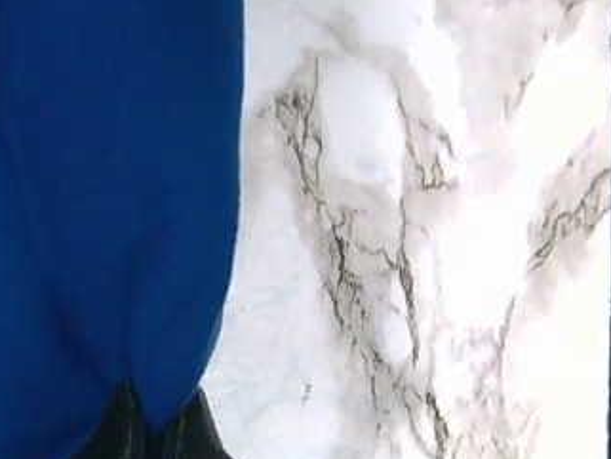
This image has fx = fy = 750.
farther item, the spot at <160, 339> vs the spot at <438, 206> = the spot at <438, 206>
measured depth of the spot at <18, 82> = 15cm
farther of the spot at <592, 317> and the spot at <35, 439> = the spot at <592, 317>
